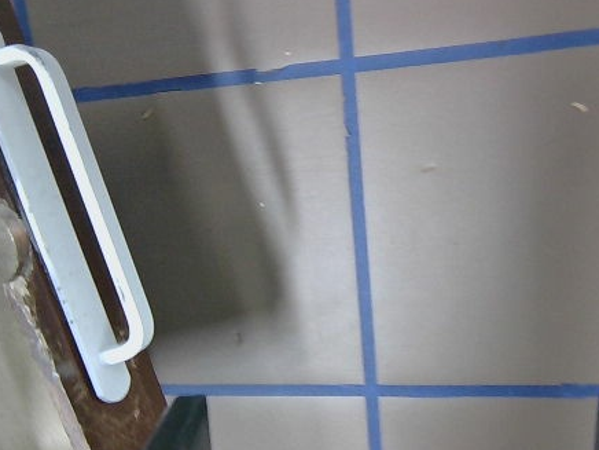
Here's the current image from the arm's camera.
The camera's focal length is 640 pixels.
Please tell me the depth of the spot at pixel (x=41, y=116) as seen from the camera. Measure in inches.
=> The spot at pixel (x=41, y=116) is at a depth of 13.3 in.
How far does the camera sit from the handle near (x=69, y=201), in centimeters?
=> Looking through the camera, the handle near (x=69, y=201) is about 33.7 cm away.
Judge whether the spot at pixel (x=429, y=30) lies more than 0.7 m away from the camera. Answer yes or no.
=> No
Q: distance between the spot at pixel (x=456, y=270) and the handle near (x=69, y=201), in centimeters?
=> Measured in 3D, the distance from the spot at pixel (x=456, y=270) to the handle near (x=69, y=201) is 24.1 cm.
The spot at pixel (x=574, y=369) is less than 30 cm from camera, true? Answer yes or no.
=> No
